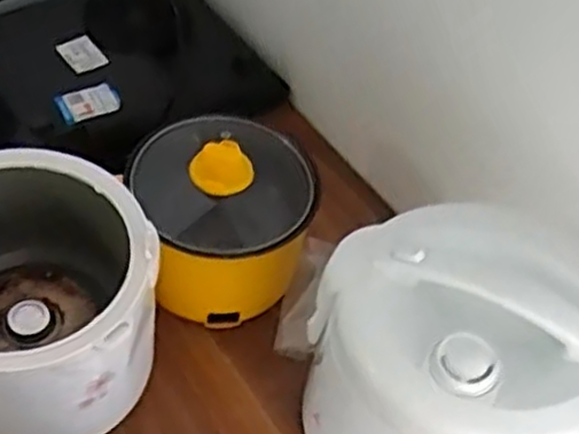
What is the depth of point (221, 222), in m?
0.662
